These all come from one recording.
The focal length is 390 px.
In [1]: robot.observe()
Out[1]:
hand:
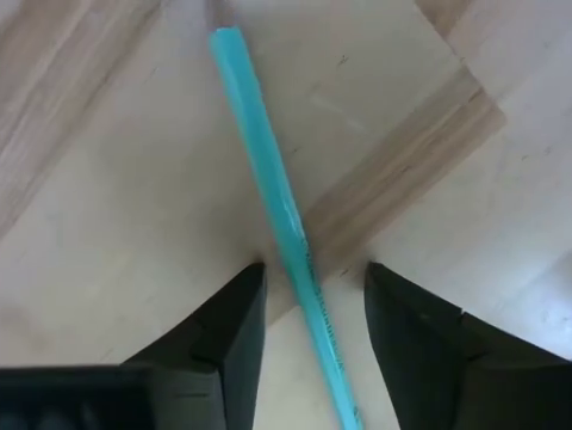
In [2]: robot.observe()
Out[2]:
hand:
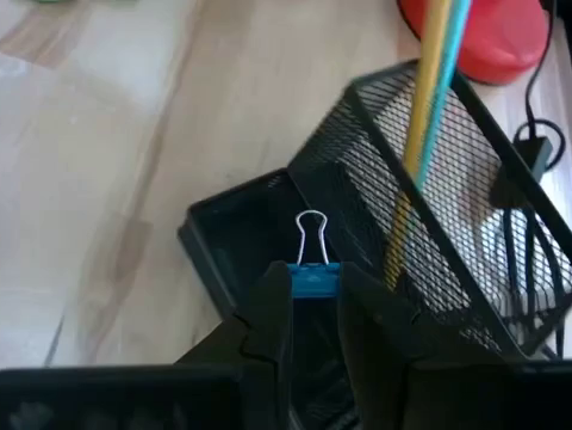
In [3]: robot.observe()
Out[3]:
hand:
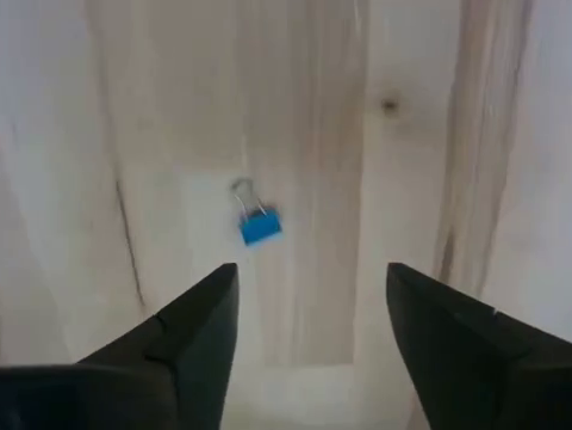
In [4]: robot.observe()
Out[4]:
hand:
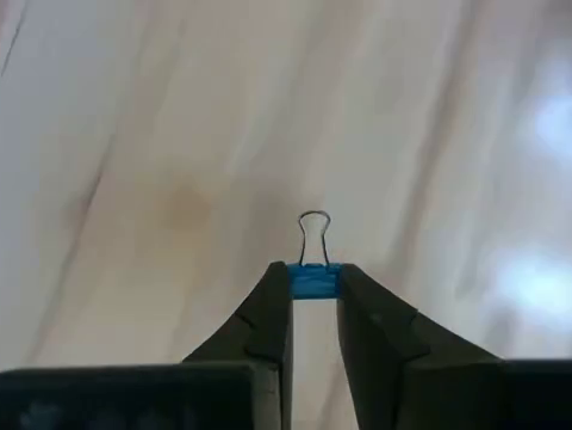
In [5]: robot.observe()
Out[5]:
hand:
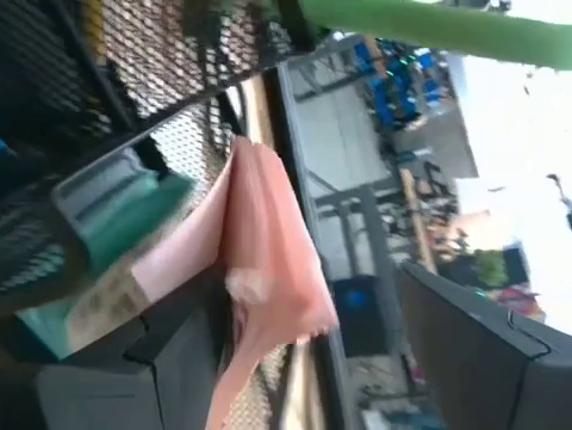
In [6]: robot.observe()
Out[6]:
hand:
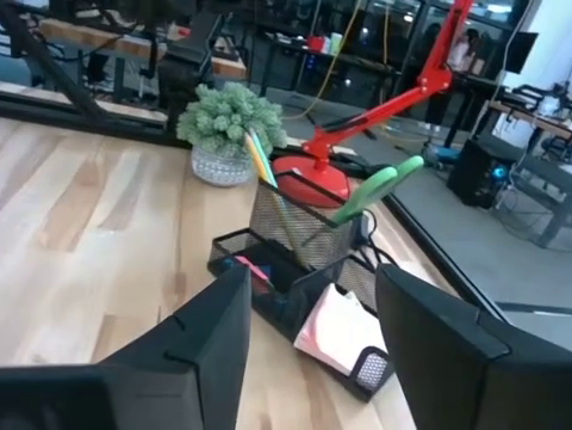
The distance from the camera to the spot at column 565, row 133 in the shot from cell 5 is 3073 mm.
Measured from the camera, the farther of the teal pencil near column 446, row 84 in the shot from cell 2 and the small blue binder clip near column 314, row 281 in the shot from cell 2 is the teal pencil.
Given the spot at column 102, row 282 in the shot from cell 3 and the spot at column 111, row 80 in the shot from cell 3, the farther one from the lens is the spot at column 102, row 282 in the shot from cell 3.
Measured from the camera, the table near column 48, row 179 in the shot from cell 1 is 98 mm away.
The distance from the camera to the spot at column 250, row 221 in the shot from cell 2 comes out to 202 mm.
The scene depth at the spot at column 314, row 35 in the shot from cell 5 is 96 mm.
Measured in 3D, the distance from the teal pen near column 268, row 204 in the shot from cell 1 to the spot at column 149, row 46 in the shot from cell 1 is 47 mm.
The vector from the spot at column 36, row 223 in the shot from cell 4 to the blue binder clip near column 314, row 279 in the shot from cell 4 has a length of 108 mm.
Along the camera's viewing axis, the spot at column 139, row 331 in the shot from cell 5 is 65 mm out.
